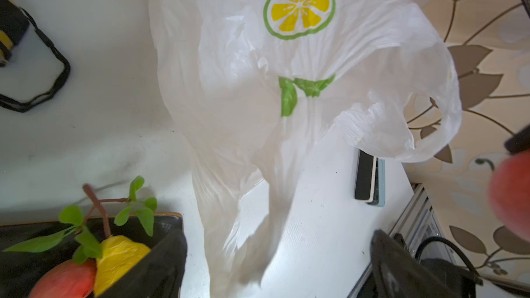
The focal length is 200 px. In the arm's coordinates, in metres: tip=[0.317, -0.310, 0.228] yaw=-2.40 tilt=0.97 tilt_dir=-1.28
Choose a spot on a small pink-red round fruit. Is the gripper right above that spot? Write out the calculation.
Small pink-red round fruit: pixel (63, 287)
Spot straight below the gripper: (273, 242)
Offset right in the picture ≈ -0.101 m
Offset up in the picture ≈ -0.039 m
Picture right, in the arm's axes = (cos(yaw), sin(yaw)) = (cos(-2.40), sin(-2.40)) = (-0.737, -0.675)
Picture up, in the arm's axes = (-sin(yaw), cos(yaw)) = (0.675, -0.737)
Move = offset right × picture right + offset up × picture up = -0.101 × (-0.737, -0.675) + (-0.039) × (0.675, -0.737) = (0.048, 0.097) m
Target = tip + move = (0.317, -0.310) + (0.048, 0.097) = (0.365, -0.213) m
Length of the move = √(0.048² + 0.097²) = 0.108 m
Lined up (within 0.02 m)? 0.108 ≥ 0.02, so no
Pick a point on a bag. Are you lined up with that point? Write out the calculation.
Bag: pixel (296, 48)
Spot straight below the gripper: (273, 242)
Offset right in the picture ≈ 0.022 m
Offset up in the picture ≈ 0.126 m
Picture right, in the arm's axes = (cos(yaw), sin(yaw)) = (cos(-2.40), sin(-2.40)) = (-0.737, -0.675)
Picture up, in the arm's axes = (-sin(yaw), cos(yaw)) = (0.675, -0.737)
Move = offset right × picture right + offset up × picture up = 0.022 × (-0.737, -0.675) + 0.126 × (0.675, -0.737) = (0.069, -0.108) m
Target = tip + move = (0.317, -0.310) + (0.069, -0.108) = (0.386, -0.418) m
Length of the move = √(0.069² + (-0.108)²) = 0.128 m
Lined up (within 0.02 m)? 0.128 ≥ 0.02, so no
